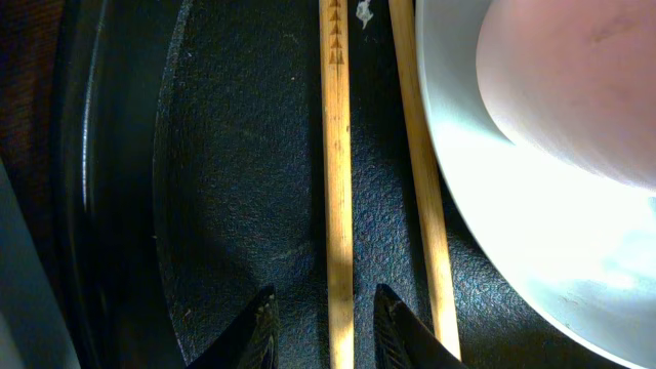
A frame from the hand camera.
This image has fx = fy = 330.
Input: Estimate how far from the lens the chopsticks seen at column 335, row 154 is. Measure in inches. A rough figure will do.
Output: 4 inches.
Input: Estimate how far from the lens the plate seen at column 533, row 246 is. Measure in inches. A rough figure will do.
Output: 4 inches.
Input: Estimate how far from the lens the round black tray seen at column 224, row 205 is. Measure in inches. A rough figure will do.
Output: 4 inches.
